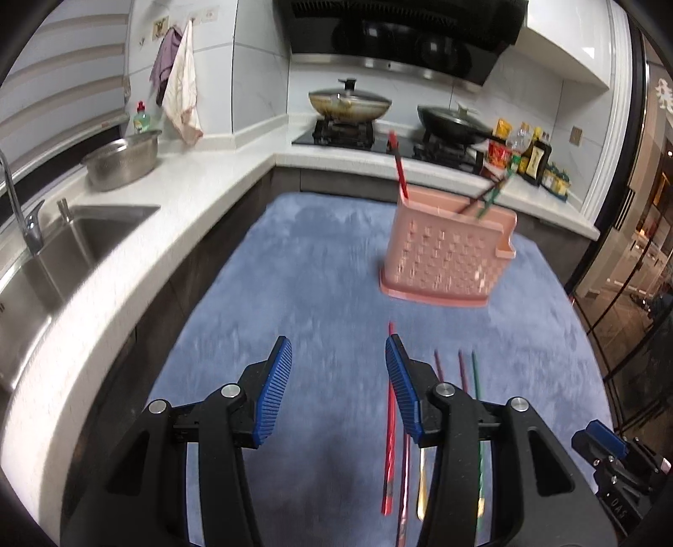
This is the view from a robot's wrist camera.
**Question:** What's the z-distance of the surface at (521, 271) from the camera?
**Answer:** Its depth is about 18.0 in.

**Question:** how far is the surface at (533, 367) from the surface at (521, 271) in real life
**Answer:** approx 9.8 in

**Question:** Find the depth of the surface at (535, 219).
**Answer:** 28.1 in or so.

**Question:** Give an estimate of the distance between the surface at (348, 181) and the surface at (480, 372).
**Answer:** Best guess: 24.7 in.

